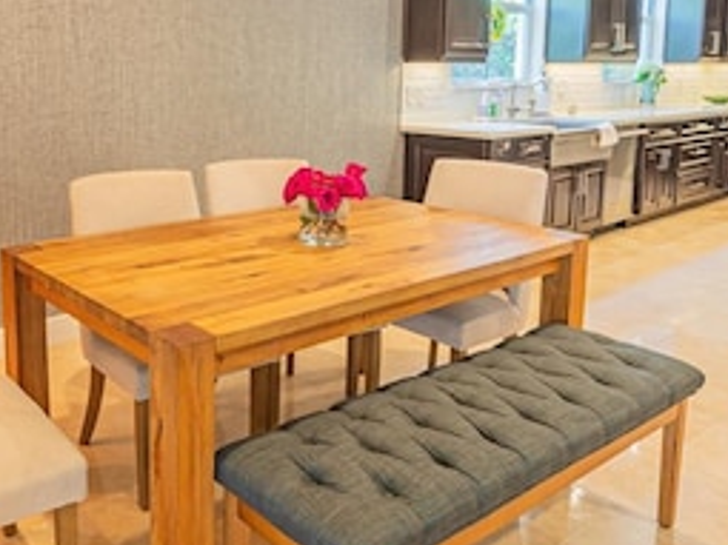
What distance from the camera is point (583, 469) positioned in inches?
78.1

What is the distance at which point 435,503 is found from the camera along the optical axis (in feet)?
5.13

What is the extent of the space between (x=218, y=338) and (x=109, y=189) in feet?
3.57

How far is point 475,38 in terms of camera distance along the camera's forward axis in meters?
4.85

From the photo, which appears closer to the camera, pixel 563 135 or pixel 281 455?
pixel 281 455

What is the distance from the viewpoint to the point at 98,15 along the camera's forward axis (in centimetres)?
294

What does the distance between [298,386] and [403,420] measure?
4.33 feet

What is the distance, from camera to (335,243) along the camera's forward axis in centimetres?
222

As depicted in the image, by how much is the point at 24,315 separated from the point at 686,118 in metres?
5.95

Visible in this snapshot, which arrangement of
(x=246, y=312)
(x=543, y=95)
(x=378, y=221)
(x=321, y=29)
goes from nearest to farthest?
1. (x=246, y=312)
2. (x=378, y=221)
3. (x=321, y=29)
4. (x=543, y=95)

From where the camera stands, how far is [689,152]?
270 inches

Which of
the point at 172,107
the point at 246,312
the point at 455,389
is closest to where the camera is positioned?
the point at 246,312

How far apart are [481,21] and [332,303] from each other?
364 centimetres

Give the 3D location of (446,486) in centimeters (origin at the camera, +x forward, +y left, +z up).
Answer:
(161, -13, -39)

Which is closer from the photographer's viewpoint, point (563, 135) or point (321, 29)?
point (321, 29)

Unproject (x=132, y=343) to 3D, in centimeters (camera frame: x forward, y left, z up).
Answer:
(160, 51, -15)

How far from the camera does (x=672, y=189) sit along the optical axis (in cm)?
671

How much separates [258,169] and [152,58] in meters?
0.87

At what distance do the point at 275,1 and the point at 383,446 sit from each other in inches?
107

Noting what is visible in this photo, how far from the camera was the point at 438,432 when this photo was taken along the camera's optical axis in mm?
1794

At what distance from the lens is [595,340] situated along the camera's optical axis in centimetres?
239

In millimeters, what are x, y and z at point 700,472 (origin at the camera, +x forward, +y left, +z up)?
(2815, -986, -582)

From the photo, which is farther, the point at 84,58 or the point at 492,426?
the point at 84,58
